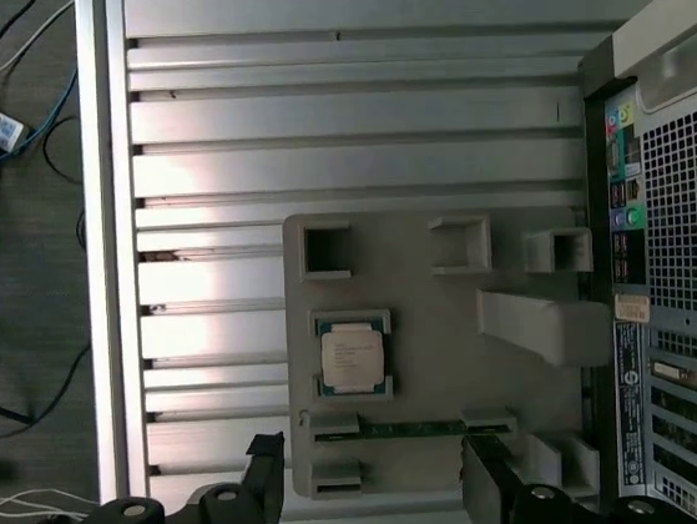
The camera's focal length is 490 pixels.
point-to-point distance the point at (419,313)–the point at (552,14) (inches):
9.7
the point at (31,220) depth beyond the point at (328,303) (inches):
31.2
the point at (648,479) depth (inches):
13.8
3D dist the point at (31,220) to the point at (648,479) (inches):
50.4
